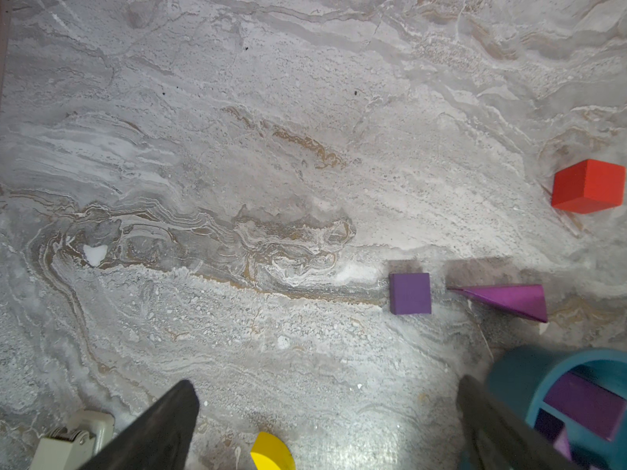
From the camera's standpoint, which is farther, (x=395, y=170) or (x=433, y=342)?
(x=395, y=170)

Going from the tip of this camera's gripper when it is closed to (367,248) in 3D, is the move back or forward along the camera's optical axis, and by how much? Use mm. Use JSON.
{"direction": "forward", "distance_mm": 126}

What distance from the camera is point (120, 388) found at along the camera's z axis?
0.219 m

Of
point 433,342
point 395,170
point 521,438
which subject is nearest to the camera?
point 521,438

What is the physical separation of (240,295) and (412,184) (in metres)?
0.171

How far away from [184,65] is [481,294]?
31.3 cm

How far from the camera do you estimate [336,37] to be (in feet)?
0.814

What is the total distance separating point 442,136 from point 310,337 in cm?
19.8

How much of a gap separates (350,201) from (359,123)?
68 millimetres

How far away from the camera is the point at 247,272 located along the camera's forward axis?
224mm

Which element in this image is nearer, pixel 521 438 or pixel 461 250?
pixel 521 438

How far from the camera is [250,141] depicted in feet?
0.787

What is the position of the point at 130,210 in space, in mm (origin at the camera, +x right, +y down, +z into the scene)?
(-159, -20, 239)

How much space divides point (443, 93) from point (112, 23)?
0.318 meters

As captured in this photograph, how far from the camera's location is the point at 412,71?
0.783 ft

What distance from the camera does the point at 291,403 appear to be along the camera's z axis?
20.8cm

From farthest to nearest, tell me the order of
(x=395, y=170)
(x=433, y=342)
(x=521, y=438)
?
1. (x=395, y=170)
2. (x=433, y=342)
3. (x=521, y=438)

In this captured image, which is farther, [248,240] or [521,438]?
[248,240]

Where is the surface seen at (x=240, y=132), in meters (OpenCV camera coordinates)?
(-0.064, -0.085, 0.242)

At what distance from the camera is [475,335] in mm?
206

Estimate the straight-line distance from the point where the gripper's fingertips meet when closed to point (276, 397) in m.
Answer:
0.139

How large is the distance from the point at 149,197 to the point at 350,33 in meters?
0.230

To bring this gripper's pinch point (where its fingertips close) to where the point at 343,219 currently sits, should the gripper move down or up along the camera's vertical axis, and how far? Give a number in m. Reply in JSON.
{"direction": "up", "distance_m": 0.064}

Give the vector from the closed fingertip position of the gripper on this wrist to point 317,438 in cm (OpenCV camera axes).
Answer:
(-0.1, 9.7, 11.0)

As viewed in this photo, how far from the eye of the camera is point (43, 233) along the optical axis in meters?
0.241

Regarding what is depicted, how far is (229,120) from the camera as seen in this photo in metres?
0.244

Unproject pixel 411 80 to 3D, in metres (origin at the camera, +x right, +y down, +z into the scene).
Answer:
(0.090, -0.132, 0.238)
